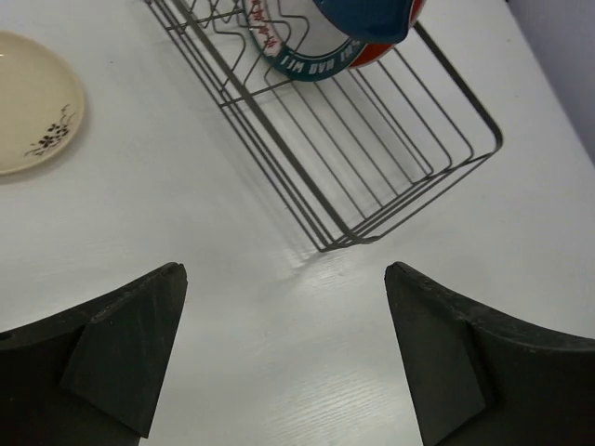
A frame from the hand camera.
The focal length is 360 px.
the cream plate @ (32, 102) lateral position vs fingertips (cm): left: 24.4
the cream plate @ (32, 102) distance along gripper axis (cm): 22.3
